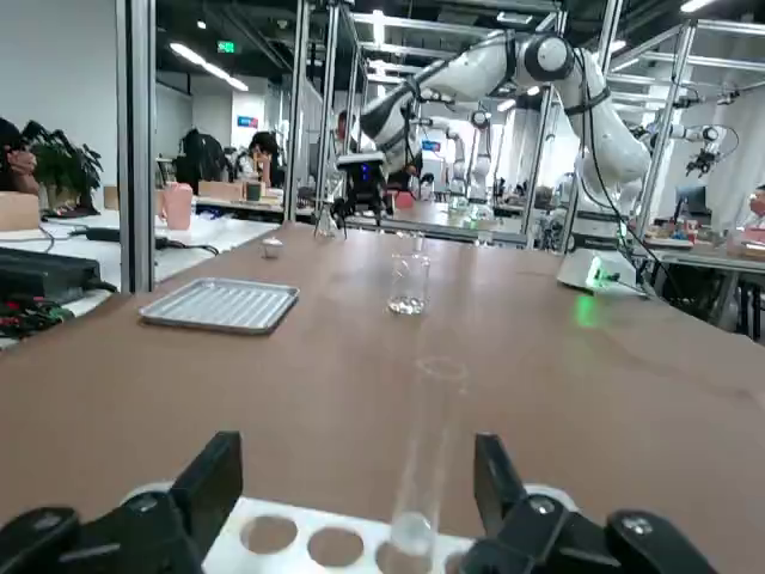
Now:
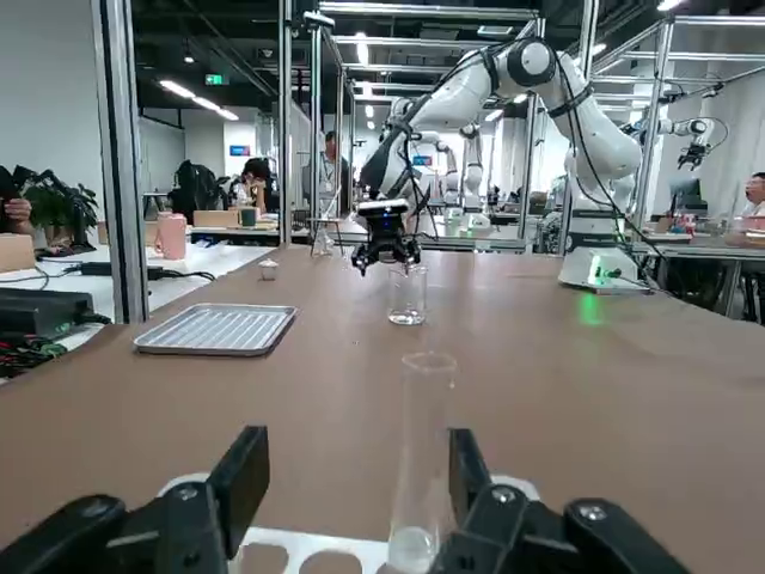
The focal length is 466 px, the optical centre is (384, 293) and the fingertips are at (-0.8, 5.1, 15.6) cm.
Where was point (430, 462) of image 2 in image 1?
[436, 454]
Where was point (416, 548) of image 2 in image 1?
[414, 528]
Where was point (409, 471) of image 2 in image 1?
[417, 463]
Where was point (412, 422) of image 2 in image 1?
[422, 422]
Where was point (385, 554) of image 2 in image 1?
[387, 534]
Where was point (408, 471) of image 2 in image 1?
[415, 464]
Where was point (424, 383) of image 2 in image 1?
[437, 387]
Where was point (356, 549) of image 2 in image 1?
[359, 528]
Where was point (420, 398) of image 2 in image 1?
[430, 401]
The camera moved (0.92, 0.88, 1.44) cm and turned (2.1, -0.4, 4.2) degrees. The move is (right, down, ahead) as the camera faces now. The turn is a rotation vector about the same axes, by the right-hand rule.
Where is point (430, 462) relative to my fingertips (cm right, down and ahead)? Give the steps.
In image 1: (436, 454)
Lens distortion: small
Without the rotation = (436, 454) rotated by (-2.1, 0.4, -4.2) degrees = (452, 469)
Shift in x = 452 − 430 = 22 px
Pixels from centre = 452 − 384 = 68 px
Depth = (focal length × move right − pixels from centre × move ahead) ÷ shift = (466 × 0.92 − 68 × 1.44) ÷ 22 = (428.72 − 97.92) ÷ 22 = 330.8 ÷ 22 = 15.0 cm
Right of the camera = (x − centre x) × depth ÷ focal length = (430 − 384) × 15.0 ÷ 466 = 1.5 cm
Down from the camera = (y − centre y) × depth ÷ focal length = (462 − 293) × 15.0 ÷ 466 = 5.4 cm
From the fingertips = (right, down, depth) − fingertips = (1.5, 5.4, 15.0) − (-0.8, 5.1, 15.6) = (2.3, 0.3, -0.6) cm
Would the fingertips close on that exact spot? maybe
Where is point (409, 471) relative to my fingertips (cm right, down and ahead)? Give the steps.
In image 1: (417, 463)
Lens distortion: small
Without the rotation = (417, 463) rotated by (-2.1, 0.4, -4.2) degrees = (434, 480)
Shift in x = 434 − 409 = 25 px
Pixels from centre = 434 − 384 = 50 px
Depth = (focal length × move right − pixels from centre × move ahead) ÷ shift = (466 × 0.92 − 50 × 1.44) ÷ 25 = (428.72 − 72) ÷ 25 = 356.72 ÷ 25 = 14.3 cm
Right of the camera = (x − centre x) × depth ÷ focal length = (409 − 384) × 14.3 ÷ 466 = 0.8 cm
Down from the camera = (y − centre y) × depth ÷ focal length = (471 − 293) × 14.3 ÷ 466 = 5.5 cm
From the fingertips = (right, down, depth) − fingertips = (0.8, 5.5, 14.3) − (-0.8, 5.1, 15.6) = (1.6, 0.4, -1.3) cm
Would the fingertips close on that exact spot? yes
